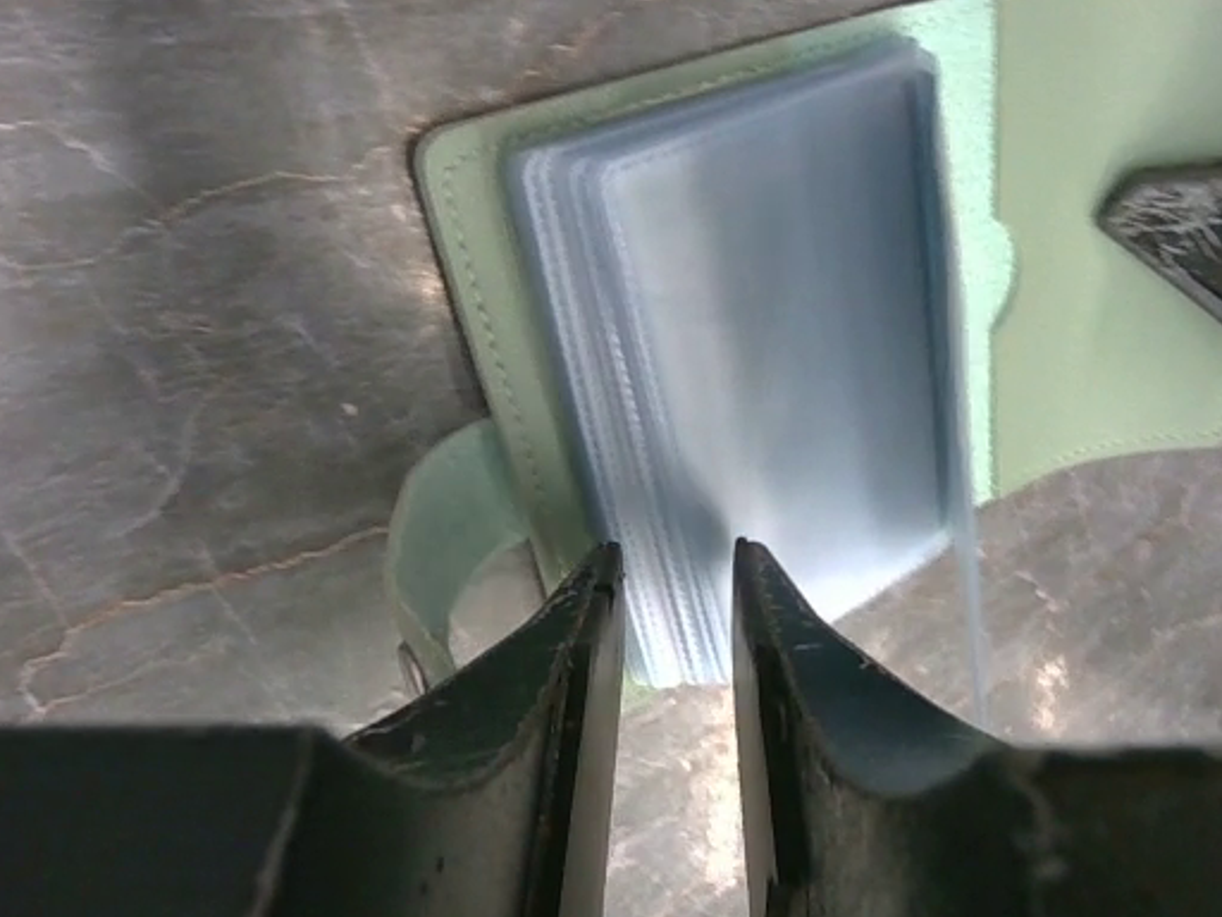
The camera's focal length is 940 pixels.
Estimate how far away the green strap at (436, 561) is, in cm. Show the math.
Real span ~ 3.3 cm
Endpoints: (399, 632), (500, 443)
Span in the image = sqrt((500 - 399)**2 + (632 - 443)**2) = 214 px
Depth = focal length * real span / span in the image = 940 * 3.3 / 214 = 14.5 cm
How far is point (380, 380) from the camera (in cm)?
12.9
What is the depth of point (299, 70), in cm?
11.0
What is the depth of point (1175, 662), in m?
0.289
